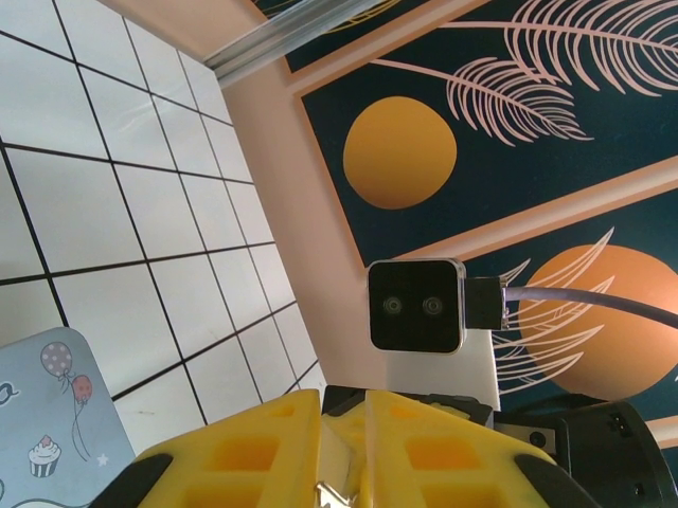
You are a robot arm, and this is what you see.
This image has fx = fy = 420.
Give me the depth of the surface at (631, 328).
About 59.7 cm.
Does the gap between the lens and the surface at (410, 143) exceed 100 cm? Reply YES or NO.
NO.
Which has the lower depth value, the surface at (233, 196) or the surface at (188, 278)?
The surface at (188, 278).
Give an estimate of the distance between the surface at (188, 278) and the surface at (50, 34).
About 25.5 cm.
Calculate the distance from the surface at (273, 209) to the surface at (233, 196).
About 11.5 cm.
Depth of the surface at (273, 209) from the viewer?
About 70.0 cm.
